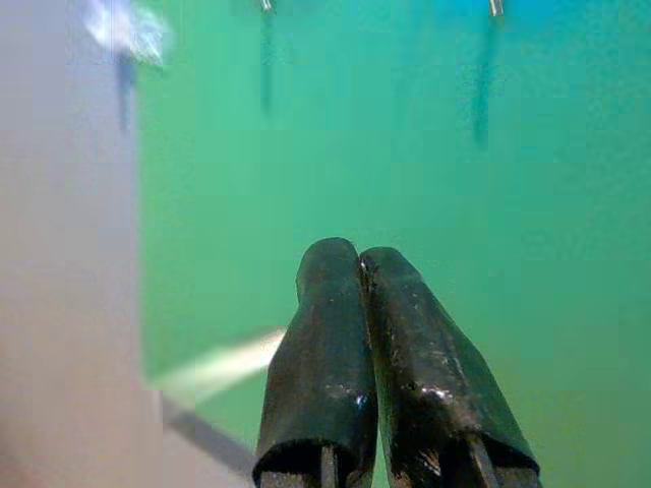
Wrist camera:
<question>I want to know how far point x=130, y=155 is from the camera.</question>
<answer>29.6 centimeters.</answer>
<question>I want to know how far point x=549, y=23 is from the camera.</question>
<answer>14.9 centimeters.</answer>
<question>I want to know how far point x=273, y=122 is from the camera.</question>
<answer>22.0 centimeters.</answer>
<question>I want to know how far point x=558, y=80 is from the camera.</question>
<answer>15.3 centimeters.</answer>
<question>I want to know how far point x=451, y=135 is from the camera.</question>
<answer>17.5 centimeters.</answer>
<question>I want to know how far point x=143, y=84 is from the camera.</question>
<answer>26.3 centimeters.</answer>
